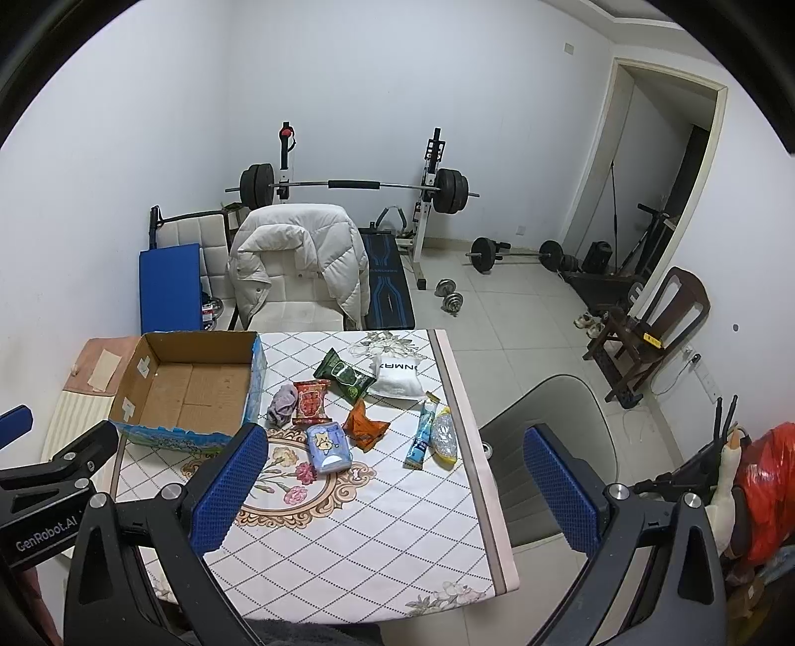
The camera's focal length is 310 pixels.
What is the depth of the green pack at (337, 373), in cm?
73.1
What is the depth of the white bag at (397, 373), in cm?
73.3
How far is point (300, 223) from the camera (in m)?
1.117
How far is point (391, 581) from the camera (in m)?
0.420
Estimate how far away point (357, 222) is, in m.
2.283
